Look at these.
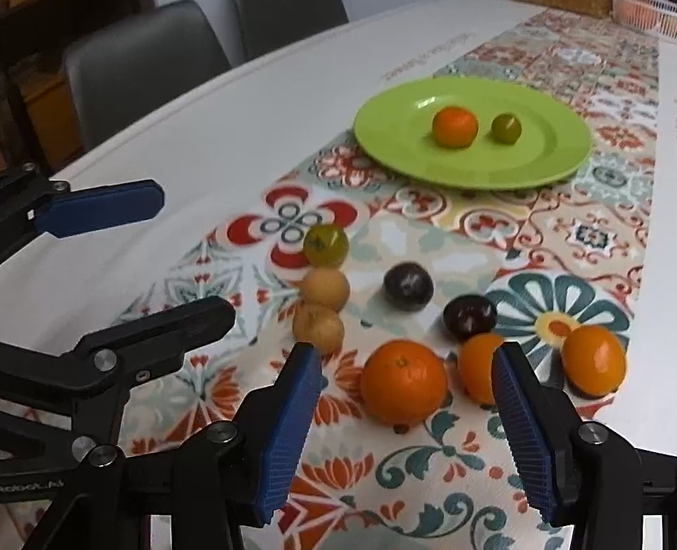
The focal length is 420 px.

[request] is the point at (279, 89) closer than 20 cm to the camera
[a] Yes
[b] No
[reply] [b] No
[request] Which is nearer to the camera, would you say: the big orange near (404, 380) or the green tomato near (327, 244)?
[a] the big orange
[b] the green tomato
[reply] [a] the big orange
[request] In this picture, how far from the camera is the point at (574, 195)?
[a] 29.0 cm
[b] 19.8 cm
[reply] [a] 29.0 cm
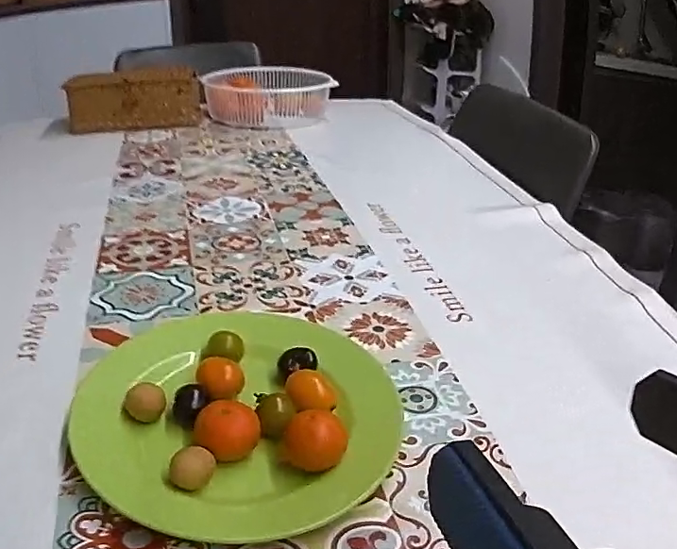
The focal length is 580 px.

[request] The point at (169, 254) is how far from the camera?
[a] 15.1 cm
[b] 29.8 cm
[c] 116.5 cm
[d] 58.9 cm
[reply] [d] 58.9 cm
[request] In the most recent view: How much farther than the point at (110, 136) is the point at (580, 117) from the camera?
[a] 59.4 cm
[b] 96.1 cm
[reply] [b] 96.1 cm
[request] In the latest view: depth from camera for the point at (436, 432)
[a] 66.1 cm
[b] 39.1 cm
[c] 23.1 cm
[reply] [b] 39.1 cm
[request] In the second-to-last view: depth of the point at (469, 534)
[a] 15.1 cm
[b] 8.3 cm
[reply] [a] 15.1 cm
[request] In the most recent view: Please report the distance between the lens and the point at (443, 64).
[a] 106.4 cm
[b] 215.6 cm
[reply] [b] 215.6 cm
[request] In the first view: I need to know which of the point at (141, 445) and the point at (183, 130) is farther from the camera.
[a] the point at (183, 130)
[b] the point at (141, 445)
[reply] [a] the point at (183, 130)
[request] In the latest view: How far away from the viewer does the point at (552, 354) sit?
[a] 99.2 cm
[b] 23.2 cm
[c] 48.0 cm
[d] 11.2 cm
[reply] [c] 48.0 cm
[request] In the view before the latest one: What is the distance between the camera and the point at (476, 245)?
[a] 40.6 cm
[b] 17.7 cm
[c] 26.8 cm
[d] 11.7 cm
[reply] [c] 26.8 cm
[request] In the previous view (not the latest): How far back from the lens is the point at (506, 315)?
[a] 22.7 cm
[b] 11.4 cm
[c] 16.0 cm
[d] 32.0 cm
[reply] [a] 22.7 cm
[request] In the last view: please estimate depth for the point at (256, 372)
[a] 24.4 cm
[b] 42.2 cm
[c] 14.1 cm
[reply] [b] 42.2 cm
